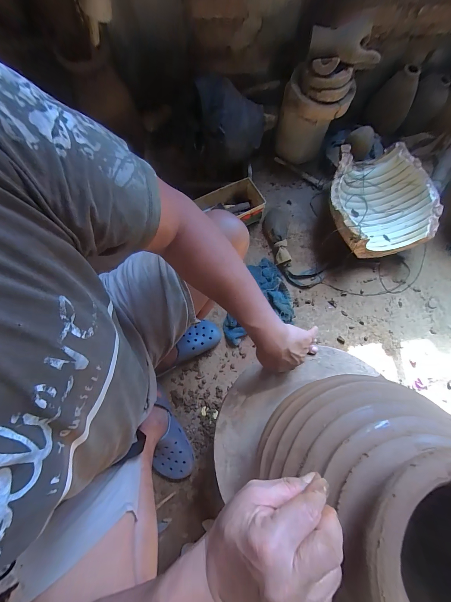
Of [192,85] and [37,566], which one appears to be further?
[192,85]

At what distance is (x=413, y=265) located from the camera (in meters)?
0.861

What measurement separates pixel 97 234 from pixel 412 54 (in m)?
1.191

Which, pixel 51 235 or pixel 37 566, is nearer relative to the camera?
pixel 51 235

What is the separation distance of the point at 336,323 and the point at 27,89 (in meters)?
0.836

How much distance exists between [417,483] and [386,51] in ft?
3.797

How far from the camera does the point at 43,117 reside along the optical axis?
0.604 feet

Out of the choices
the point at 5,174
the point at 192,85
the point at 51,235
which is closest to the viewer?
the point at 5,174

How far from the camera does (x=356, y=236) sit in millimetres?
733

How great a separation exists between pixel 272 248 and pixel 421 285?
51.3 cm

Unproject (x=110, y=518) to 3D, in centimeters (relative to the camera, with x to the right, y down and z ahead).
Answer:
(-19.2, 36.4, 39.6)

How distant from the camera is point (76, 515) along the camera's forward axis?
0.384 m

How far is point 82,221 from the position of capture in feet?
0.714

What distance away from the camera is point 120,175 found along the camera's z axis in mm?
239

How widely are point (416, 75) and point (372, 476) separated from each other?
3.473 ft

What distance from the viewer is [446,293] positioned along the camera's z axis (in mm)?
843

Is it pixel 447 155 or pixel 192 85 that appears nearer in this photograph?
pixel 192 85

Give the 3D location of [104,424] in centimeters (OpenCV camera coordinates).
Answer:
(-14.6, 15.0, 29.1)

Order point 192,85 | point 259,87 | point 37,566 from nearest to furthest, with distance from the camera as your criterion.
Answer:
1. point 37,566
2. point 192,85
3. point 259,87

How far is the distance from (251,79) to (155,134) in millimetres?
404

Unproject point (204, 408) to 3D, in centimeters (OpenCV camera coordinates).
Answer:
(-6.3, 32.6, 73.3)

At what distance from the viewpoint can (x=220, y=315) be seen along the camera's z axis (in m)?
0.824

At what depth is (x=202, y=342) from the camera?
2.421ft
